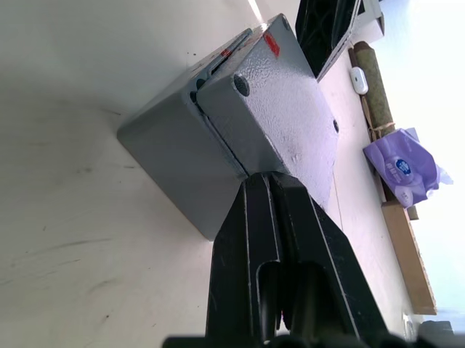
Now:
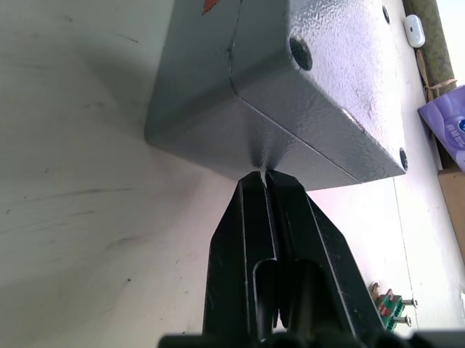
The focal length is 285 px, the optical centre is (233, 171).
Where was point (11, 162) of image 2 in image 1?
[16, 222]
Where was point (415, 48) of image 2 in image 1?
[360, 95]
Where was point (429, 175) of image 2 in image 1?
[373, 207]
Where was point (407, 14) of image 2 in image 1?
[352, 66]
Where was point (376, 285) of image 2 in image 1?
hidden
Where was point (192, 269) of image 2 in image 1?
[160, 304]
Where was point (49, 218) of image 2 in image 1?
[44, 268]
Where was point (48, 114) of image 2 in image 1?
[47, 180]
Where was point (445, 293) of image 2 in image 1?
[387, 315]
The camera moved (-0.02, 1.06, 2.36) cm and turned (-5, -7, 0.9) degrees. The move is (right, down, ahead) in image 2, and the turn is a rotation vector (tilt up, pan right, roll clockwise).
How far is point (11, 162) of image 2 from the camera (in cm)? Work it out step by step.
Match in image 1: (16, 222)
Lens distortion: small
Corrected for the turn = (16, 222) rotated by (5, 7, -0.9) degrees = (69, 197)
Disparity in x = 69 - 11 = 58 px
Pixels from centre = 69 - 233 = -164 px
Depth = (focal length × move right - pixels from centre × move ahead) / disparity = (285 × (-0.02) - (-164) × 2.36) / 58 = (-5.7 - (-387.04)) / 58 = 381.34 / 58 = 6.6 cm
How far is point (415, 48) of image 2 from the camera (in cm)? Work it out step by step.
Match in image 1: (360, 95)
Lens distortion: small
Corrected for the turn = (360, 95) rotated by (5, 7, -0.9) degrees = (407, 59)
Disparity in y = 59 - 48 = 11 px
Pixels from centre = 59 - 171 = -112 px
Depth = (focal length × move down - pixels from centre × move ahead) / disparity = (285 × 1.06 - (-112) × 2.36) / 11 = (302.1 - (-264.32)) / 11 = 566.42 / 11 = 51.5 cm
